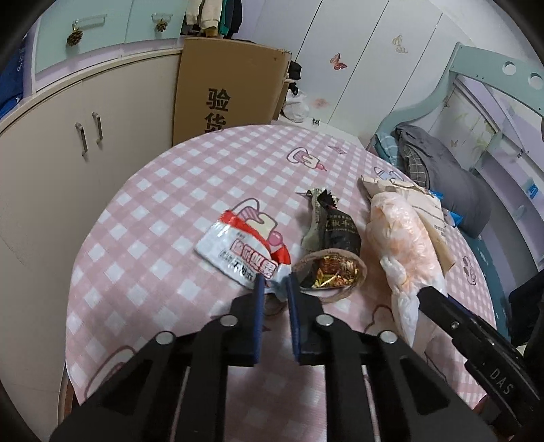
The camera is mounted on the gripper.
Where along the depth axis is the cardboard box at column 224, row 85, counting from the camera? It's 70.2 centimetres away.
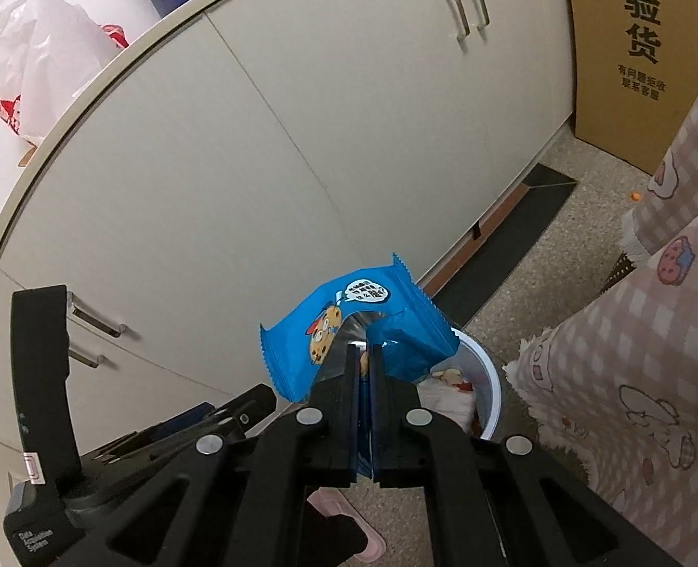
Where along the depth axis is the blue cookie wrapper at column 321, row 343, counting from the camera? It's 13.8 centimetres away.
